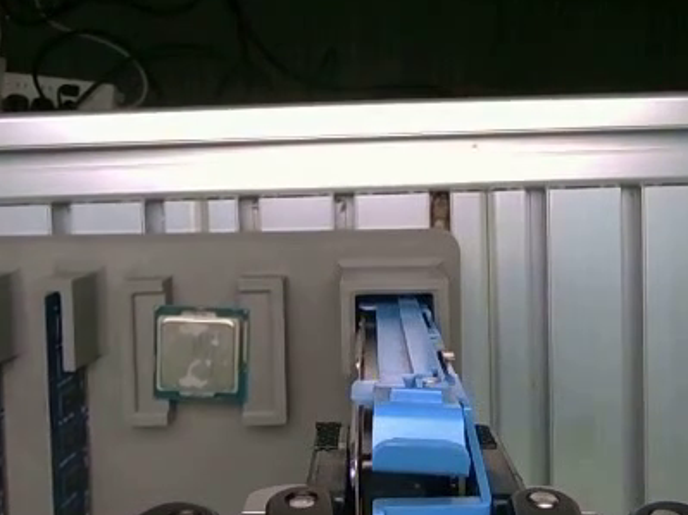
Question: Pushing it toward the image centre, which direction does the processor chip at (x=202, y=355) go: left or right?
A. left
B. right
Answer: B

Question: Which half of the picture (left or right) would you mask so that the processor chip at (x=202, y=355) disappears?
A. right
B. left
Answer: B

